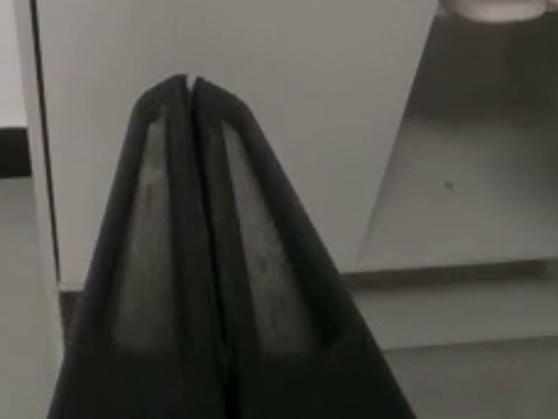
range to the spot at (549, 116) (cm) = 77.0
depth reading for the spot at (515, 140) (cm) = 74.8
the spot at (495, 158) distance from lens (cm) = 73.1
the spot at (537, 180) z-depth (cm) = 72.0
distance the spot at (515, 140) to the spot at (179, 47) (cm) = 41.5
